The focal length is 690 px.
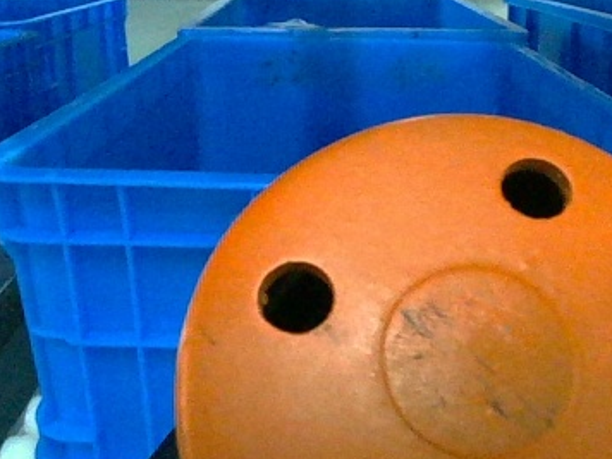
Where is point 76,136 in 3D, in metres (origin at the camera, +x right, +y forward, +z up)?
(-0.123, 0.372, 0.050)

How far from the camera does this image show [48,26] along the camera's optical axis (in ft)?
2.587

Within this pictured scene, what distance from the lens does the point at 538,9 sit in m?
0.918

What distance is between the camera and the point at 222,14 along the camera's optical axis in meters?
0.879

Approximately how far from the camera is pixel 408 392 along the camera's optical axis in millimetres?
73

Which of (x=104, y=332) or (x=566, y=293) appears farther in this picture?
(x=104, y=332)

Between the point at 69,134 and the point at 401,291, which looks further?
the point at 69,134

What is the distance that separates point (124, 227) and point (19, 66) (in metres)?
0.463

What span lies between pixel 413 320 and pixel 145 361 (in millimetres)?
248

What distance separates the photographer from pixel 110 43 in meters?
1.008

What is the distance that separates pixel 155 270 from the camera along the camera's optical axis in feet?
0.944

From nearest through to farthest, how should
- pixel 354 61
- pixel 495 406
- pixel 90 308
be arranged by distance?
pixel 495 406 < pixel 90 308 < pixel 354 61

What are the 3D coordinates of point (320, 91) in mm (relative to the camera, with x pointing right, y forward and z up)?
(14, 665, 133)

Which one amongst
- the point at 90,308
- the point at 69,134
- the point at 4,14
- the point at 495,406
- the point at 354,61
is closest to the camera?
the point at 495,406

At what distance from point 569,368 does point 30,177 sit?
9.55 inches

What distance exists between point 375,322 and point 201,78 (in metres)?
0.614

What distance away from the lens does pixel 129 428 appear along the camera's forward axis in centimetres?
32.4

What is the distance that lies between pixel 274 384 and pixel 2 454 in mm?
344

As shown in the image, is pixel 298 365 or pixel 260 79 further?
pixel 260 79

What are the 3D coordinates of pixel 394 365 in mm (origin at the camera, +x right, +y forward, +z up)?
(10, 74, -15)

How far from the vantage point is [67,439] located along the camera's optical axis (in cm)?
32.3

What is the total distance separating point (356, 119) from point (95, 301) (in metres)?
0.425

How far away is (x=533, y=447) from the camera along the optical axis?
7.0 centimetres
